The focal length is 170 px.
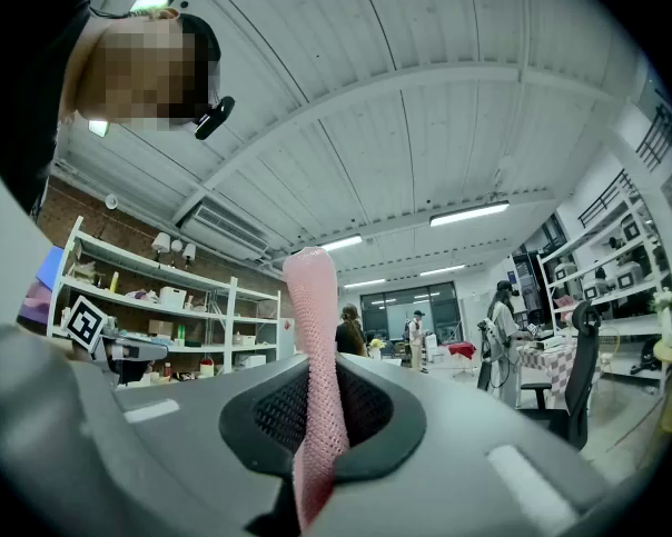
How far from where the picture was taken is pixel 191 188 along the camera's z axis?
1545mm

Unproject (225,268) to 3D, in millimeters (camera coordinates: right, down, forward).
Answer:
(-2001, 1, 2682)

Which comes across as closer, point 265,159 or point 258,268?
point 265,159

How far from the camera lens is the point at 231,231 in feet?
7.082

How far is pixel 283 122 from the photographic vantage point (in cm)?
102.4

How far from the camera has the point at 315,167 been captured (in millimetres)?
1652

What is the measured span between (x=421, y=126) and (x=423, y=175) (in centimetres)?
64.5

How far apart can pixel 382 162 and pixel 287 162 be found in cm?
102.1

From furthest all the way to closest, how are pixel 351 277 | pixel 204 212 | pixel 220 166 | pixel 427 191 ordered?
pixel 351 277
pixel 427 191
pixel 204 212
pixel 220 166

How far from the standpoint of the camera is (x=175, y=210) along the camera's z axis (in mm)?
1787

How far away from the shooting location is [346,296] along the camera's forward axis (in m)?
6.054

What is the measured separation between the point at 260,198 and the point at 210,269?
153.3 centimetres

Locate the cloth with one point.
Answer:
(315, 369)

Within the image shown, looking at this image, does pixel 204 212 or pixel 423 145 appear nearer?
pixel 423 145

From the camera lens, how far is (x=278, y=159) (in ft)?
4.920

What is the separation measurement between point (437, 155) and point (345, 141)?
1.028 metres

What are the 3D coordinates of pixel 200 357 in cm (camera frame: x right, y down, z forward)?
(-200.2, 134.1, 189.2)

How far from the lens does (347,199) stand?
215.6 cm
